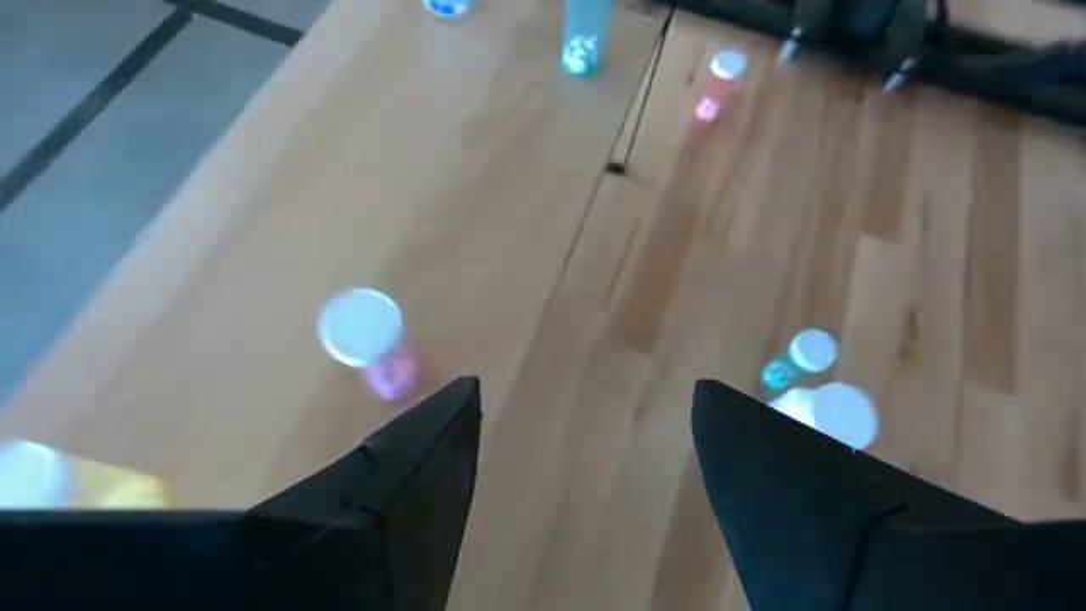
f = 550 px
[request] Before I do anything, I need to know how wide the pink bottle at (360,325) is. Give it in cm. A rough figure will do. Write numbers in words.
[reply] two centimetres
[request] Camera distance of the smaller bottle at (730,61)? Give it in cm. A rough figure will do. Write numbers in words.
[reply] forty-five centimetres
